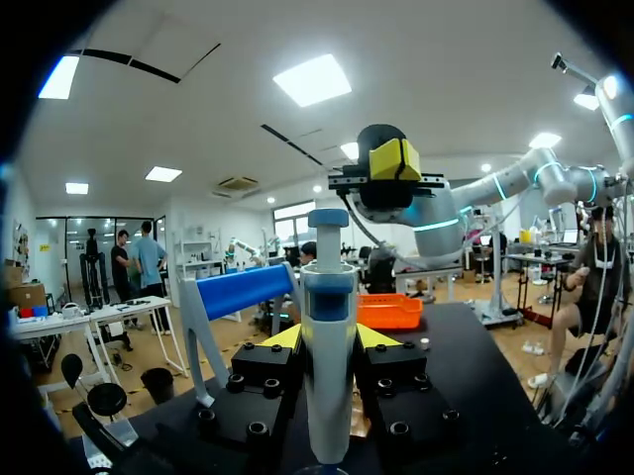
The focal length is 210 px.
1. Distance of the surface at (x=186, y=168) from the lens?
2.84 metres
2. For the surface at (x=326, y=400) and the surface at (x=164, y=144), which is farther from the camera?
the surface at (x=164, y=144)
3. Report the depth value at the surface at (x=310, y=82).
1.50 metres
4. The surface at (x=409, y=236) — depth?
5.12 metres
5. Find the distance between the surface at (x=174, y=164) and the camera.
2.56 metres
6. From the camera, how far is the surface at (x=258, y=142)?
2.65 metres
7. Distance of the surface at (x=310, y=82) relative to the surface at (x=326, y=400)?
2.15 metres
